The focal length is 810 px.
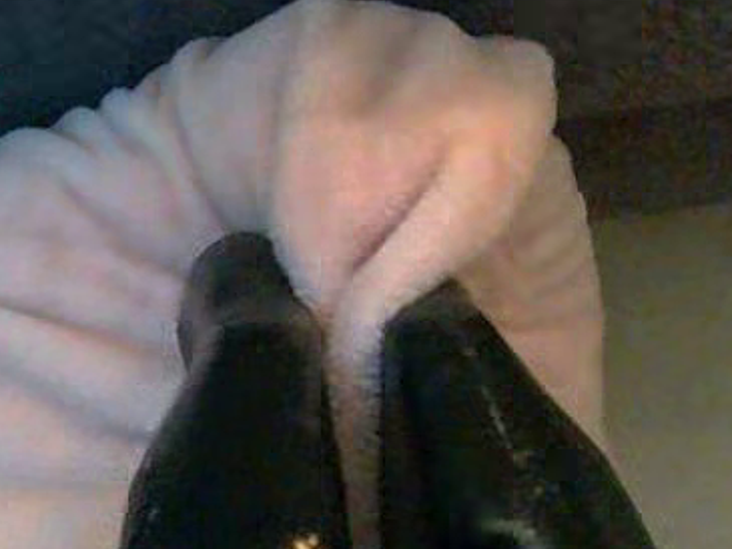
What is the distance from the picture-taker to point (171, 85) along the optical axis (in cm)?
11.1

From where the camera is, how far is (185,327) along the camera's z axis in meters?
0.083

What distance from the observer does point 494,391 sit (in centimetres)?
6.7

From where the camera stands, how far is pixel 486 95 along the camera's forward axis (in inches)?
3.83

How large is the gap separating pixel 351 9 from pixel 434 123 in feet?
0.080

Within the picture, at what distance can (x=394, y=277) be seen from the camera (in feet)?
0.261

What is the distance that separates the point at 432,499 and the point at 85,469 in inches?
2.19

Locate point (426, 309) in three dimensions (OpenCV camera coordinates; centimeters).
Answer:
(0.5, 0.3, 7.6)

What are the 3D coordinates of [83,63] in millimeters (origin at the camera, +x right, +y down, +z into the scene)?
(-39, -29, 106)

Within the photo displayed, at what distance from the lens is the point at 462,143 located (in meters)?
0.091

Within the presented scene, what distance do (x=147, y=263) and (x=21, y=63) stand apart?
32mm

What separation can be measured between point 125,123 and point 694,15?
0.079 meters

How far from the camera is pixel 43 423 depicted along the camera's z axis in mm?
102

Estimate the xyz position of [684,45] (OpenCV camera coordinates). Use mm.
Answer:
(44, -32, 121)

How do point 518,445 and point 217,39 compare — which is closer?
point 518,445

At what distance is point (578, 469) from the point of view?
64mm

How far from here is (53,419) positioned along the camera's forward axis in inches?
4.01

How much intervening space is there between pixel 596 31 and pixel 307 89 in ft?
0.138

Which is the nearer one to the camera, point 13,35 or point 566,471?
point 566,471

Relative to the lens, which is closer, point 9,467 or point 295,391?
point 295,391

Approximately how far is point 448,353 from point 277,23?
5.6 cm
